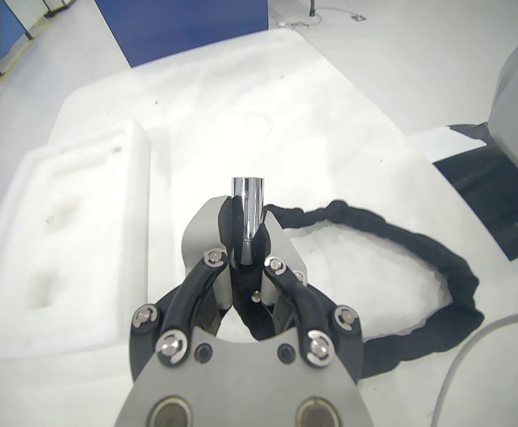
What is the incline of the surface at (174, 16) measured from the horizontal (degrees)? 87
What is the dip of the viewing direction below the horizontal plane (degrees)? 62
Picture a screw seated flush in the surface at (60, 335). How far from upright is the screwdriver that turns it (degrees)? 13
